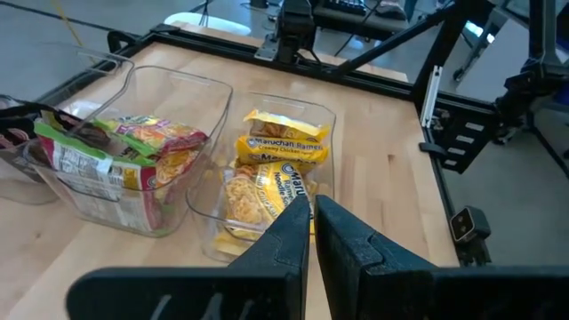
**Question:** Determine the left-right offset of the dark brown-black Maruchan packet at 22,112 from the fingertips. (in inches) Return JSON. Positive means right.
**Answer:** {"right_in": -12.4}

**Question:** how much further forward from the gripper tips to the dark brown-black Maruchan packet at 22,112
(in inches) Return JSON.
**Answer:** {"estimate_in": 9.0}

